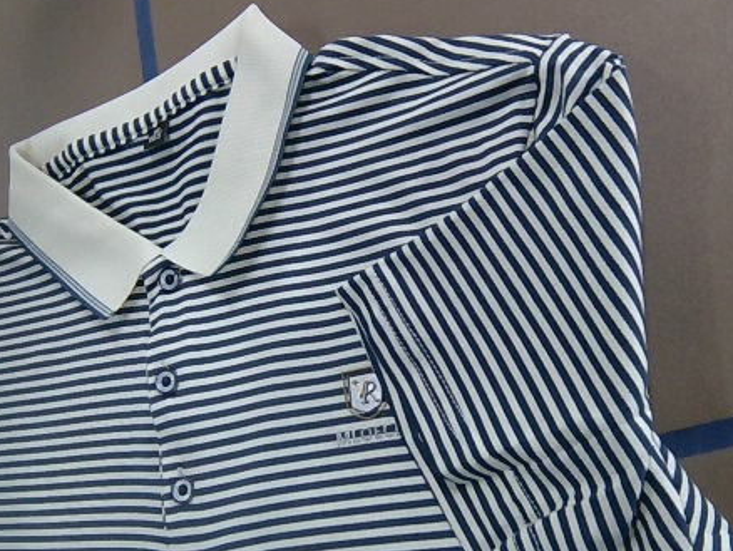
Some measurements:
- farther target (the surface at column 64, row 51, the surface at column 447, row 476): surface at column 64, row 51
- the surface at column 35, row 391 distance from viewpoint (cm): 40.9
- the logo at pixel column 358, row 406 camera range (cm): 32.2
